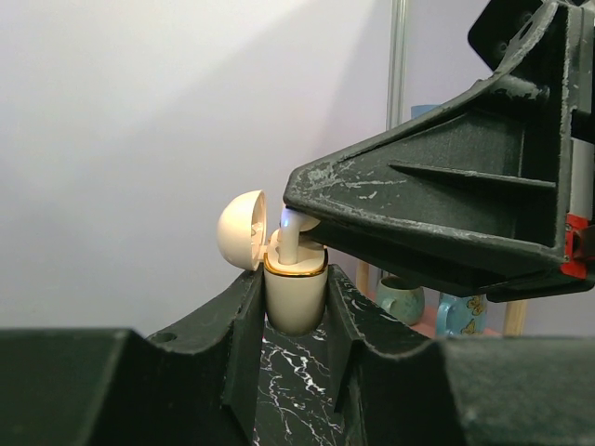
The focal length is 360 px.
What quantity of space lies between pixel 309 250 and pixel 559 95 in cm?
9.6

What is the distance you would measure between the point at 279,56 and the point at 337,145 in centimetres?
24.9

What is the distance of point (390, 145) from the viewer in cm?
12.1

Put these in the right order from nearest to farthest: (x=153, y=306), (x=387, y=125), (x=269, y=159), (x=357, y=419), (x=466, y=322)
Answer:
(x=357, y=419) → (x=466, y=322) → (x=153, y=306) → (x=269, y=159) → (x=387, y=125)

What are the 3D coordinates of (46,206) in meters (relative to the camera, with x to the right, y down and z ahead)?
(-0.401, -0.031, 0.568)

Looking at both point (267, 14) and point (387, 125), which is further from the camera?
point (387, 125)

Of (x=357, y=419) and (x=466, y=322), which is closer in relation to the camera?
(x=357, y=419)

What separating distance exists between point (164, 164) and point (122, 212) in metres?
0.112

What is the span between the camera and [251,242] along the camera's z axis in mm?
117

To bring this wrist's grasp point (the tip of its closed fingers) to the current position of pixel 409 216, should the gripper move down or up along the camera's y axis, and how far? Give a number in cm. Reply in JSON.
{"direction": "up", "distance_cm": 2.2}

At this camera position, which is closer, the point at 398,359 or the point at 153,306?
the point at 398,359

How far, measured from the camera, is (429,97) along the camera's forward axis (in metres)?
0.881

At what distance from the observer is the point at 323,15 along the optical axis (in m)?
0.802

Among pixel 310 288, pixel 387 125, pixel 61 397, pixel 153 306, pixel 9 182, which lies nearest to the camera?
pixel 61 397

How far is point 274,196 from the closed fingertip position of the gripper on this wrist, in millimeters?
674

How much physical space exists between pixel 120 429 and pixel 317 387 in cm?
63.7

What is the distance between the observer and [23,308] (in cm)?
57.6

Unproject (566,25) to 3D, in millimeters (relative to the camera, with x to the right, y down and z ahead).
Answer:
(91, -68, 122)

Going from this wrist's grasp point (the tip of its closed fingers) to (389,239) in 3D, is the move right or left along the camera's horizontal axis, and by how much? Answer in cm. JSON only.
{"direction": "right", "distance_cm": 3.1}

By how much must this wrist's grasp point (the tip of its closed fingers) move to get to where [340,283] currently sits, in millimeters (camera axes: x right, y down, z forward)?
(16, -1, -31)

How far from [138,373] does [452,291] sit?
138 mm

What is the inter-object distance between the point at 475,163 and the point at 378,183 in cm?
3.5

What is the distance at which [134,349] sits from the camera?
0.036 m

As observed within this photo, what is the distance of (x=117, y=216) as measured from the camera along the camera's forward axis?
632mm

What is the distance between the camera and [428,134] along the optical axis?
12.3cm

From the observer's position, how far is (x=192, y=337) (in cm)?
7.4

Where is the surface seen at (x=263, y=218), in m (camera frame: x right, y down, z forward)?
(-0.014, -0.003, 0.142)
